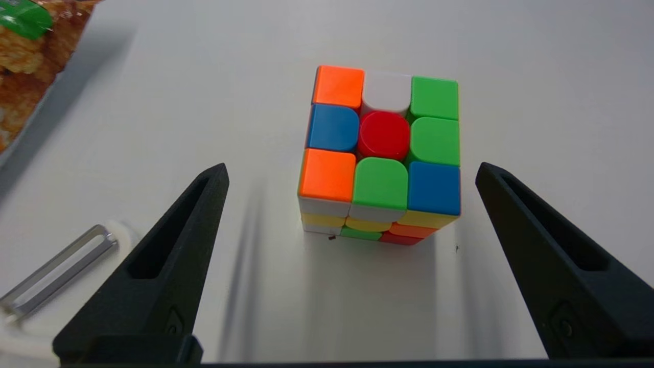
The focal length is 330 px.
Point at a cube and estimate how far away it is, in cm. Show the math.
Location: (380, 185)
Edges: (304, 148), (459, 166)
Size in the image = sqrt((459 - 304)**2 + (166 - 148)**2) = 156 px
Physical size ~ 5.5 cm
Depth = focal length * physical size / size in the image = 330 * 5.5 / 156 = 11.6 cm
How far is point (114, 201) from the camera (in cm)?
17.0
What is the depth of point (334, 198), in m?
0.111
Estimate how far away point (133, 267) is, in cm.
7.6
